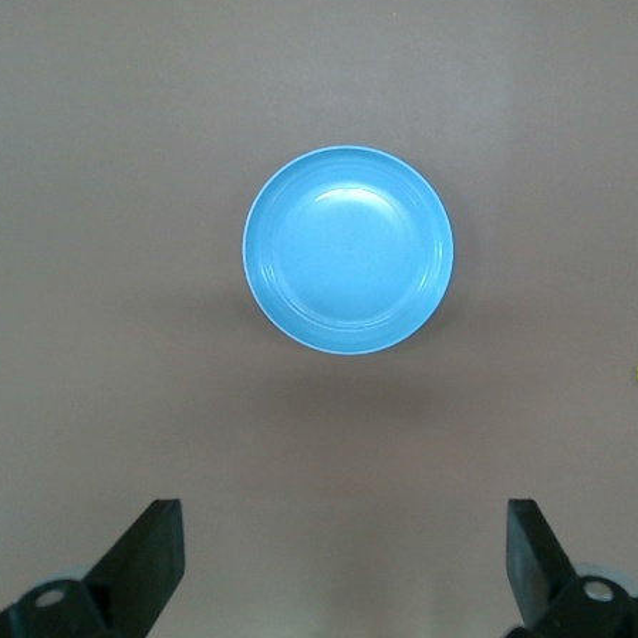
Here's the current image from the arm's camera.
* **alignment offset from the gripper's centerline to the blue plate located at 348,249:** left 2.1 centimetres / up 8.1 centimetres
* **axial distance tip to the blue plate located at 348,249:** 37.7 centimetres
